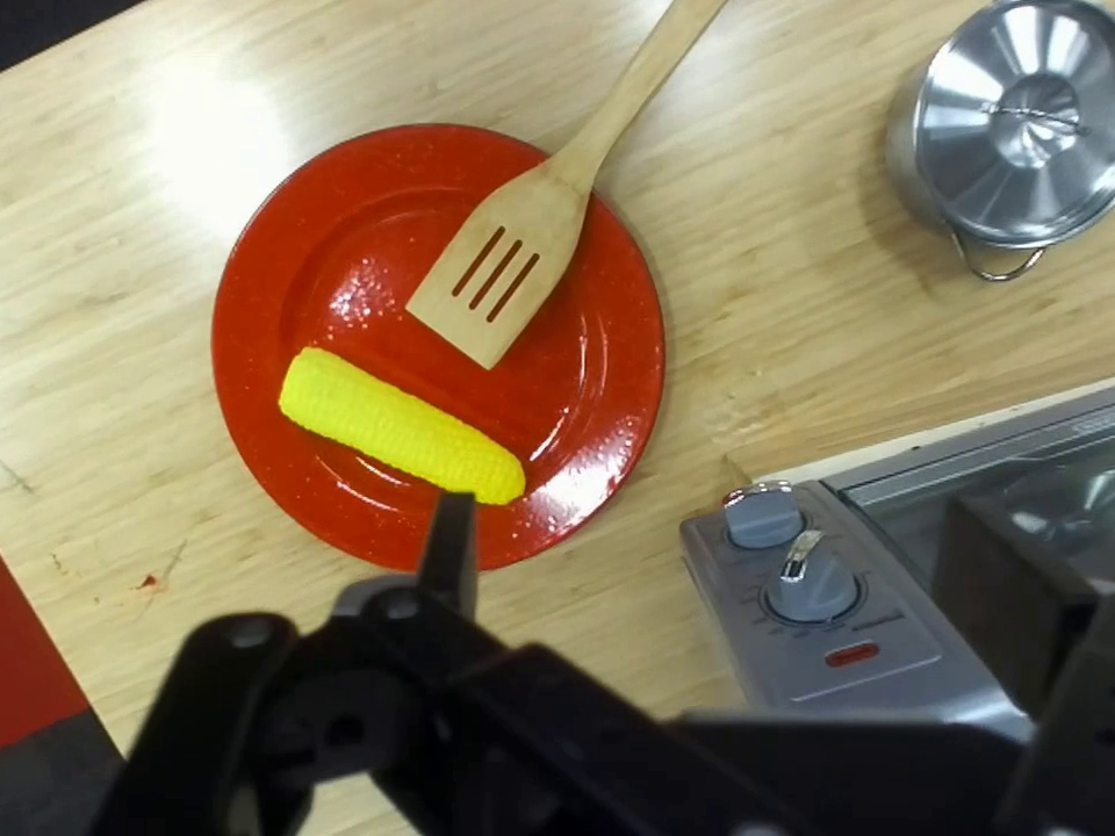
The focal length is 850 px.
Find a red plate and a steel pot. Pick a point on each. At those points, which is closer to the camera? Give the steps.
Red plate: pixel (346, 236), depth ~ 47.8 cm
Steel pot: pixel (1022, 114), depth ~ 42.2 cm
Compare the depths: 42.2 < 47.8
Answer: steel pot
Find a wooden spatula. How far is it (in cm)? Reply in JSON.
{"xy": [495, 274], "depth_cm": 45.9}
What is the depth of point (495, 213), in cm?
45.4
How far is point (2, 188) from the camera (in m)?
0.480
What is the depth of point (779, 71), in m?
0.471
